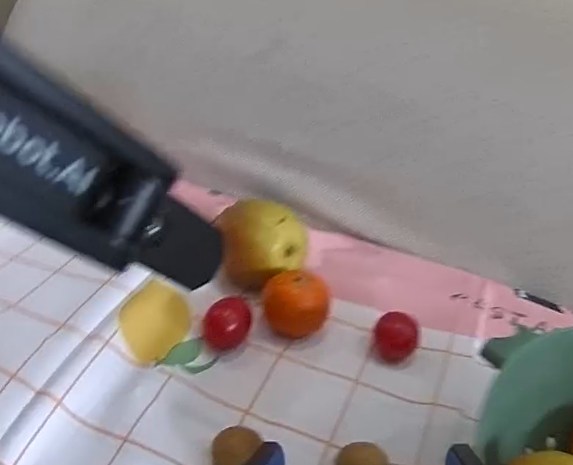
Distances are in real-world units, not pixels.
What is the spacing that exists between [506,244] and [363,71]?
197 mm

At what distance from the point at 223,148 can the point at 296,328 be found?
251 mm

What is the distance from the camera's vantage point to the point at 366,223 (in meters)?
0.491

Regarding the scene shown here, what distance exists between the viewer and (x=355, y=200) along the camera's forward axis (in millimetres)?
492

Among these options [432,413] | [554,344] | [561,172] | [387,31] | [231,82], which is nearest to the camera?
[554,344]

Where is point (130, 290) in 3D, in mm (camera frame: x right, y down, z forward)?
(-107, 36, 366)

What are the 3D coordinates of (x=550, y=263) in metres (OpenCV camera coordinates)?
(0.227, 0.022, 0.441)

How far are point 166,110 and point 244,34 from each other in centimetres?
11.1

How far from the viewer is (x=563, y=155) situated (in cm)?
42.4

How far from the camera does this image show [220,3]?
521 millimetres

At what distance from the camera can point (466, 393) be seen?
315 mm

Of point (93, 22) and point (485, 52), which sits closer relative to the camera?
point (485, 52)

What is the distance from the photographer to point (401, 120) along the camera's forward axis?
0.468m

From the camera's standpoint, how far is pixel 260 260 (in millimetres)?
363

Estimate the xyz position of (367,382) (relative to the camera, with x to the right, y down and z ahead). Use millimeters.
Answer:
(48, 90, 321)

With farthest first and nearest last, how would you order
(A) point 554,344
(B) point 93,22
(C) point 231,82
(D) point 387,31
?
(B) point 93,22
(C) point 231,82
(D) point 387,31
(A) point 554,344

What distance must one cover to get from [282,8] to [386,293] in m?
0.291

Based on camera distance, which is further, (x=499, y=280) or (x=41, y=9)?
(x=41, y=9)

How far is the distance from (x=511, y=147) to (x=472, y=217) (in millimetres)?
71

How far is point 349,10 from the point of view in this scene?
478mm

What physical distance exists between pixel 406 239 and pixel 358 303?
4.71 inches

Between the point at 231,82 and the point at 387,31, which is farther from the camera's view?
the point at 231,82

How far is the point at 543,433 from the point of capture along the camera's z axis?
0.903 ft
